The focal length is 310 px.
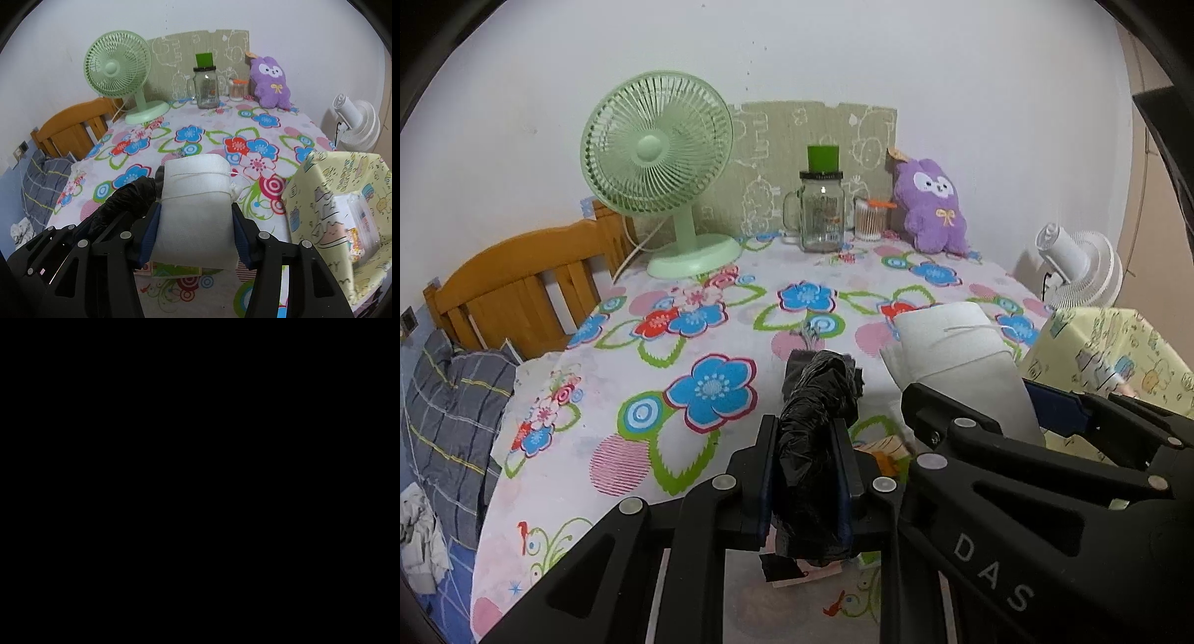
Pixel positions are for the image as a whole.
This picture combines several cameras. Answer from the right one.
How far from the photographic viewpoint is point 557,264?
20.57 inches

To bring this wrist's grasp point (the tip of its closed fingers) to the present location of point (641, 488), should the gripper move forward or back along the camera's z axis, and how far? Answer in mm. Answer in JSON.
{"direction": "forward", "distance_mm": 48}

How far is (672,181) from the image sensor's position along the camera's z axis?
33.1cm

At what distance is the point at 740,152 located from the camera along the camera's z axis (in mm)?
502

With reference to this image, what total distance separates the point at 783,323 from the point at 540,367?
483mm

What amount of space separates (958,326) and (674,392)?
22.9 cm

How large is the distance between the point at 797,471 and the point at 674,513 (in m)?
0.039

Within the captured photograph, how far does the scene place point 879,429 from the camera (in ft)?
0.723

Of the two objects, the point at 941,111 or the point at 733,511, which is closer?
the point at 733,511

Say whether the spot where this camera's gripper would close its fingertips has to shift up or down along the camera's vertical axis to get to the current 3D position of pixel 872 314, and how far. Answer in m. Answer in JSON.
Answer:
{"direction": "up", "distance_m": 0.071}

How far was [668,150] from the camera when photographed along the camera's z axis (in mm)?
298

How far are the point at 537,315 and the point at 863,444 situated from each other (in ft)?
2.760

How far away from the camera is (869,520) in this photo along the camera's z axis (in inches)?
2.55

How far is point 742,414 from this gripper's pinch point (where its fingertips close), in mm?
116

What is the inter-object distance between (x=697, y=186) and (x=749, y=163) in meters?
0.214

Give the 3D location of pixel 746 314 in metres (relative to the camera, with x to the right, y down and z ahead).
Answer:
(-0.063, -0.038, 0.356)

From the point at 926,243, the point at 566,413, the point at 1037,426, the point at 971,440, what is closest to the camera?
the point at 971,440

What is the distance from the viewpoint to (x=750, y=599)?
0.409ft

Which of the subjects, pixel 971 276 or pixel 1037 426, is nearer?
pixel 1037 426

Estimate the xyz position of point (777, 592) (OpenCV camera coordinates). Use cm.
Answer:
(-1.2, 13.7, 12.9)

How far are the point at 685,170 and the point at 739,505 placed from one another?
0.397 m

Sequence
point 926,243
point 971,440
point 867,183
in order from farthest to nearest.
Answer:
point 867,183 > point 926,243 > point 971,440

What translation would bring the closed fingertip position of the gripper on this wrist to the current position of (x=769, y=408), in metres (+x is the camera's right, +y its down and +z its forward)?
(-0.024, 0.015, 0.110)

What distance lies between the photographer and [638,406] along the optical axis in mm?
241

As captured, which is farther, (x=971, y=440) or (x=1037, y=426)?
(x=1037, y=426)

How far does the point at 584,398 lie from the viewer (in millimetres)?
246

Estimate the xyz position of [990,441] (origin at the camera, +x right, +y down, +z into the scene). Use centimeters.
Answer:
(4.8, 2.4, 6.5)
